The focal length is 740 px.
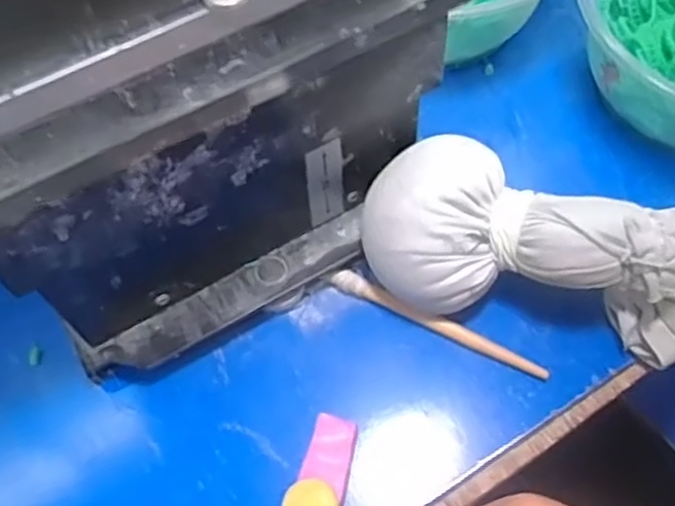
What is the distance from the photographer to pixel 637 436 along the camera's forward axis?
15.82 inches

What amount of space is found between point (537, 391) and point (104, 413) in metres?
0.168

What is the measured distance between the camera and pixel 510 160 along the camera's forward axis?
333 mm

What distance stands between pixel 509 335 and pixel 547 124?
11.0 cm

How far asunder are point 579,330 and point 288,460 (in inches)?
4.95

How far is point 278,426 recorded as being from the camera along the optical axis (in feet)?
0.927

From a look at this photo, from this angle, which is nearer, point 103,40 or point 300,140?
point 103,40

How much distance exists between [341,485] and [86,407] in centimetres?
10.5

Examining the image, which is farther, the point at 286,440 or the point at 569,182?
the point at 569,182

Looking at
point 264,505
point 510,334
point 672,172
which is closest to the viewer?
point 264,505

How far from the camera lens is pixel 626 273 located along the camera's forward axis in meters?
0.261

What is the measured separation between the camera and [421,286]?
275 millimetres

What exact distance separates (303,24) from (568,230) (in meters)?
0.131

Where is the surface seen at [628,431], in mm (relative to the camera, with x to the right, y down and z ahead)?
(162, 99, 404)

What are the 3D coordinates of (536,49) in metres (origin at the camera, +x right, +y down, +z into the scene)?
(0.099, -0.101, 0.364)

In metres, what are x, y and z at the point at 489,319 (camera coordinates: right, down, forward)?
(0.062, 0.027, 0.299)

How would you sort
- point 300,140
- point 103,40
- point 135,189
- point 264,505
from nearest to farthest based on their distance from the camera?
point 103,40 < point 135,189 < point 300,140 < point 264,505

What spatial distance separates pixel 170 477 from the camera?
0.276m

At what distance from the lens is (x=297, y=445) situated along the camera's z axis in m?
0.279

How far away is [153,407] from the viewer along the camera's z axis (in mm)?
289

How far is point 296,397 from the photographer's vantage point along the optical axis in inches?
11.32

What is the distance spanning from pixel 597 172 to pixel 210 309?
0.600 feet

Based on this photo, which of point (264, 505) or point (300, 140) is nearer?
point (300, 140)
